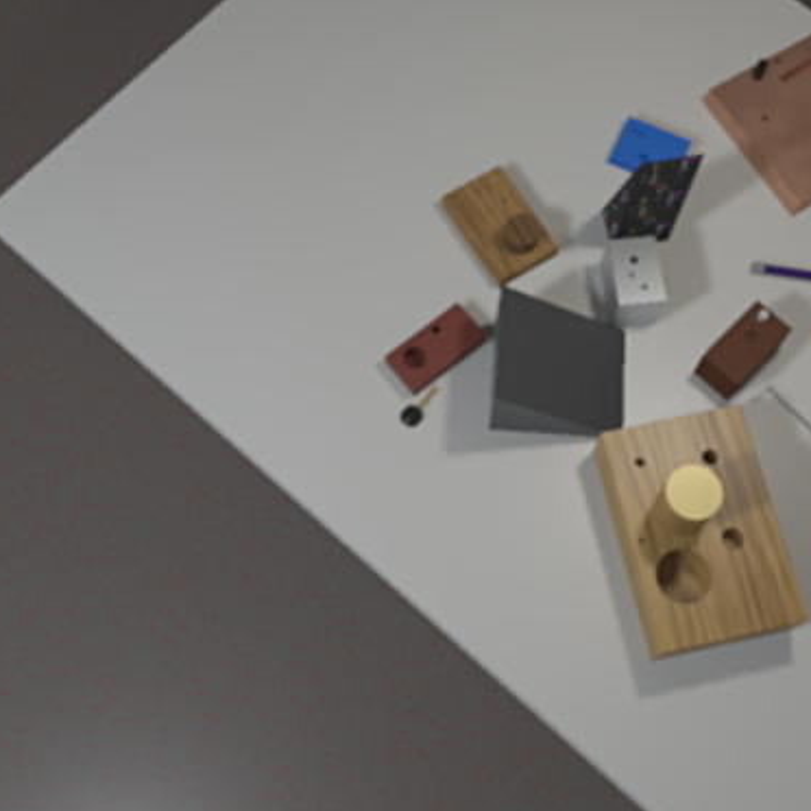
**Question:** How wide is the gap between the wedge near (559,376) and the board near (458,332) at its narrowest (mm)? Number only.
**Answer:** 7

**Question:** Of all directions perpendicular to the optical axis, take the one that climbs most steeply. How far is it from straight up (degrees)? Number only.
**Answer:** 71

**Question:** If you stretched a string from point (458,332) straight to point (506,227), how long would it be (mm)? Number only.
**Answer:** 112

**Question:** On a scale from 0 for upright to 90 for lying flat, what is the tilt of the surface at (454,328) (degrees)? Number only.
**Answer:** 90

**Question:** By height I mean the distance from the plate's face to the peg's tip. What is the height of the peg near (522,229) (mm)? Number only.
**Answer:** 20

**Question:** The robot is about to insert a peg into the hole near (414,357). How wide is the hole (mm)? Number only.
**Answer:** 22

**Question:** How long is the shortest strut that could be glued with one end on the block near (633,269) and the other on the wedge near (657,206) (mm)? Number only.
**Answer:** 15

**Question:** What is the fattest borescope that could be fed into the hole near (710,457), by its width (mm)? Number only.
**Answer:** 15

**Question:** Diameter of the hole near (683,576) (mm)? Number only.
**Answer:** 49

